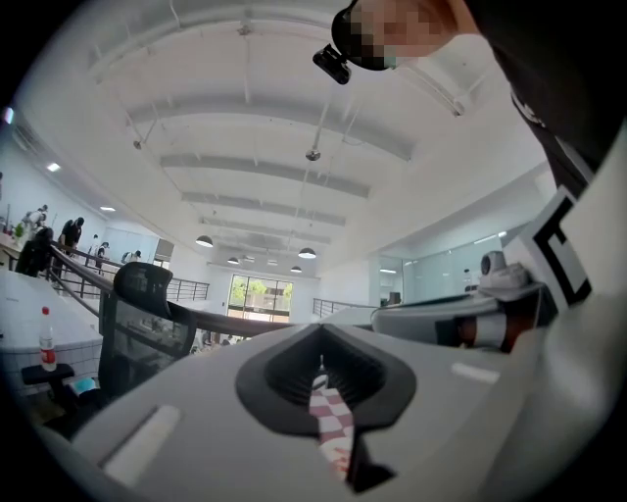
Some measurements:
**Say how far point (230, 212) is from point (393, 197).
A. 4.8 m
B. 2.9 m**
A.

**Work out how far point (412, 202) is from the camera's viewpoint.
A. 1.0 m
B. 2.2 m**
B.

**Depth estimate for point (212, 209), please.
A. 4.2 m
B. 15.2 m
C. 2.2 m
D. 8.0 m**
A.

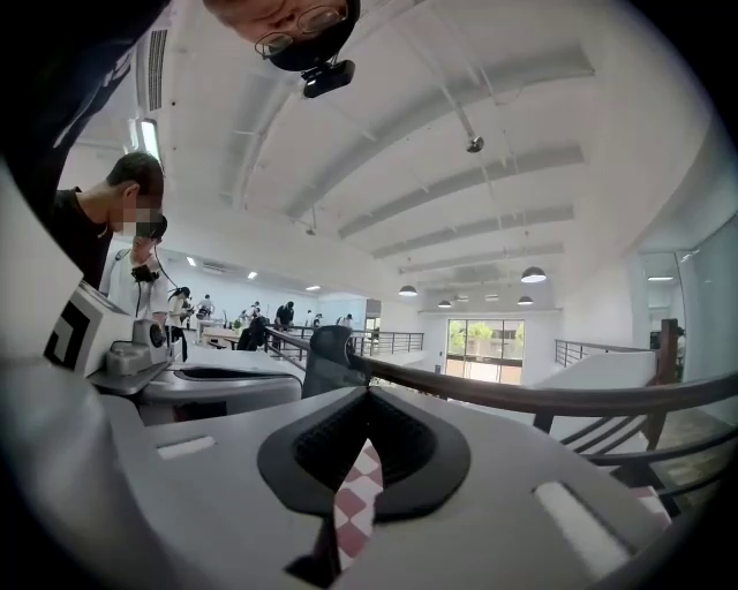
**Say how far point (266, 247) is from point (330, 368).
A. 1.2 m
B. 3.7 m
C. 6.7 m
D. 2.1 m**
B.

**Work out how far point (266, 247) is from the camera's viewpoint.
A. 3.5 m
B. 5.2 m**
A.

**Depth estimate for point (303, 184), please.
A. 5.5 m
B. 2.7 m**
B.

